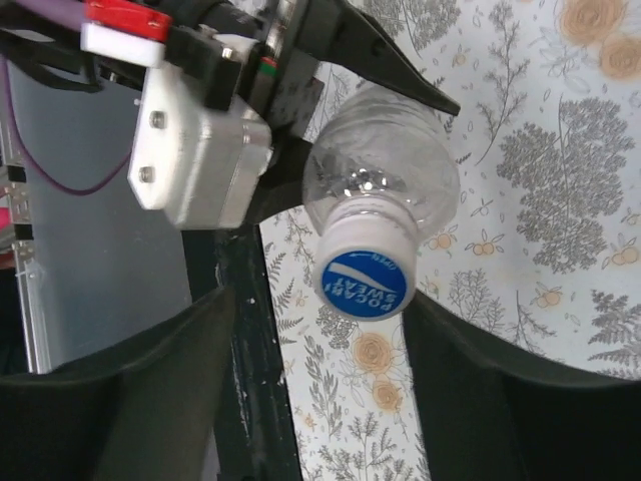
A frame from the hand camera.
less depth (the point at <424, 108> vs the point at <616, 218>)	point at <424, 108>
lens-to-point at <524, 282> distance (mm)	315
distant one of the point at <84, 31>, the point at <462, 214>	point at <462, 214>
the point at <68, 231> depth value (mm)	646
